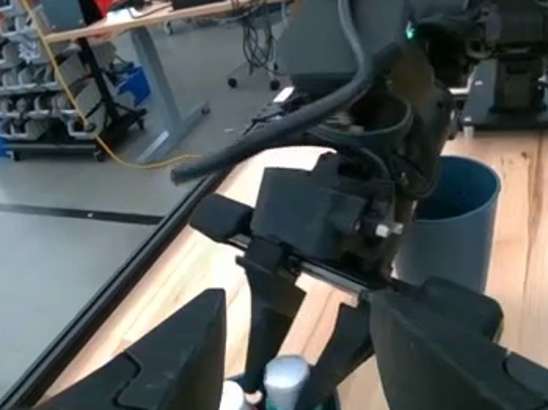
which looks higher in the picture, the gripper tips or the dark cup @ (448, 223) the dark cup @ (448, 223)
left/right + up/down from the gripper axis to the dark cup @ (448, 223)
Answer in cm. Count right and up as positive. 11.9, -5.9
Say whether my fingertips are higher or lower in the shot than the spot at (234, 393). higher
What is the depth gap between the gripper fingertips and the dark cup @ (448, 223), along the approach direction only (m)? 0.226
